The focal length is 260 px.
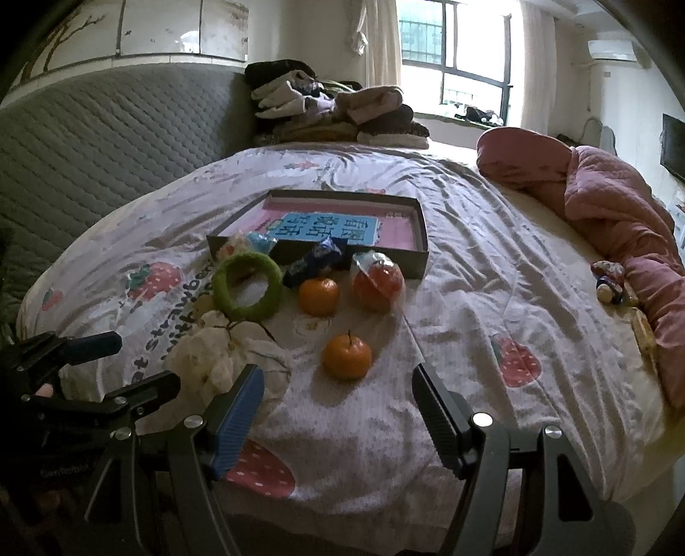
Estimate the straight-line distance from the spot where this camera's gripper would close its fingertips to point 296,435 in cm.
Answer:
7.7

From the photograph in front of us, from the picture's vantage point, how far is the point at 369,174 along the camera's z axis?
0.669m

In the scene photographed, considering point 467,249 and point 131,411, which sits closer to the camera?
point 131,411

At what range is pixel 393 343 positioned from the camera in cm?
23.3

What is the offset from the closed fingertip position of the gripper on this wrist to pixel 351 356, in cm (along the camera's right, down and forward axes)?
(0.7, 0.8, 7.2)

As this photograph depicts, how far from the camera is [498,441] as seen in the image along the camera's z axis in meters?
0.061

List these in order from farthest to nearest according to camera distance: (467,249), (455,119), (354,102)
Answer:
(455,119) → (354,102) → (467,249)

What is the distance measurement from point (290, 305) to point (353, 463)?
6.63 inches

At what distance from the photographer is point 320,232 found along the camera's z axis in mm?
397

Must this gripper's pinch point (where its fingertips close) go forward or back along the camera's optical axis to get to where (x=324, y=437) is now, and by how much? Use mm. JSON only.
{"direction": "forward", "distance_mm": 37}

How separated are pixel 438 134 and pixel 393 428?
3.065 metres

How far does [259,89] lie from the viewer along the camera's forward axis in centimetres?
114.3

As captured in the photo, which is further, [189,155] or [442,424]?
[189,155]

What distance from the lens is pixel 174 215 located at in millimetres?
488

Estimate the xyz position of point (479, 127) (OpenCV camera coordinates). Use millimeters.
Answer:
(1541, -1899, 2142)

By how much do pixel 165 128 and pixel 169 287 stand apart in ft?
2.946

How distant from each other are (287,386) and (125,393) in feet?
0.400

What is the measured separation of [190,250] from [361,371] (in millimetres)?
343

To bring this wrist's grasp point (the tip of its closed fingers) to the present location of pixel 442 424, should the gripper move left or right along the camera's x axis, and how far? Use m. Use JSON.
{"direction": "right", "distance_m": 0.034}

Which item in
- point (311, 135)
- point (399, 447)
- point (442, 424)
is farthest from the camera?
point (311, 135)

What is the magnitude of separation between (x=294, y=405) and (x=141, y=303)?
249 mm

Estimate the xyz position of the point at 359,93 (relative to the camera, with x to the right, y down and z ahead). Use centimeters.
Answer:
(10.0, -107.8, 106.3)

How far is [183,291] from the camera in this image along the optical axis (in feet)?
0.952

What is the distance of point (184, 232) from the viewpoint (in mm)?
425

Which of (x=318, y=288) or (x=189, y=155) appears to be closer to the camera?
(x=318, y=288)

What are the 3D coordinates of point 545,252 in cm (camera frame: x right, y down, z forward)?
(37.7, -8.6, 36.9)

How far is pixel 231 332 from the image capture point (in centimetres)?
19.3
